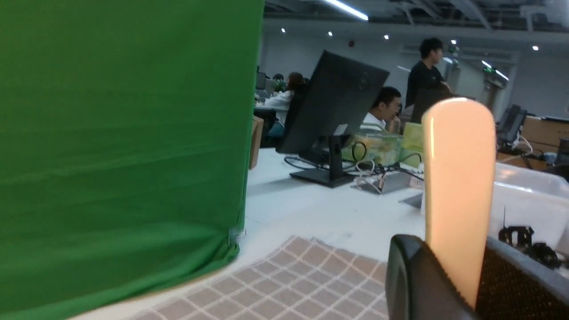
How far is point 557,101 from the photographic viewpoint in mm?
6406

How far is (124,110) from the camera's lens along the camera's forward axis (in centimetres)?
47.7

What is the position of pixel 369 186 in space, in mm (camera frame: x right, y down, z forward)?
(293, 77, 1410)

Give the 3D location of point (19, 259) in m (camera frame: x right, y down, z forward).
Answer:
(-0.278, 0.099, 0.420)

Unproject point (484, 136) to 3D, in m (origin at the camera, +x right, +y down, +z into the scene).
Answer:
(0.049, -0.007, 0.100)

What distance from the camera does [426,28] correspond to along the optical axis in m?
6.67

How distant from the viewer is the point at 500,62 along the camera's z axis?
22.107 feet

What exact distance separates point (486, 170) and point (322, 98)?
1.11 metres

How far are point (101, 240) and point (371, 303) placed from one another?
40.2cm

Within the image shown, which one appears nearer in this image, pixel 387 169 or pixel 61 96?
pixel 61 96

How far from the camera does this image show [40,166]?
418 mm

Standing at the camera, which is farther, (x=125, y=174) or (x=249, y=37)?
(x=249, y=37)

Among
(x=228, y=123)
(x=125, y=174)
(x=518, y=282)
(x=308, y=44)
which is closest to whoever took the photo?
(x=518, y=282)

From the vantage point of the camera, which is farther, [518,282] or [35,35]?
[35,35]

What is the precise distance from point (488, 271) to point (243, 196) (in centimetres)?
62.3

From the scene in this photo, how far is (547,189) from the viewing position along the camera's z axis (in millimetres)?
1277

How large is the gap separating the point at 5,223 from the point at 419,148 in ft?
5.83

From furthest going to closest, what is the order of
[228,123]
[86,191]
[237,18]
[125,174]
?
[228,123]
[237,18]
[125,174]
[86,191]

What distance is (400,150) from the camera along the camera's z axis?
75.46 inches

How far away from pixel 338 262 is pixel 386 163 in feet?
3.77

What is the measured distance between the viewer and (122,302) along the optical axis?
52.1cm

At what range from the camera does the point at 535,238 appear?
3.391 ft

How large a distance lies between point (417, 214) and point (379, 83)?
535 mm
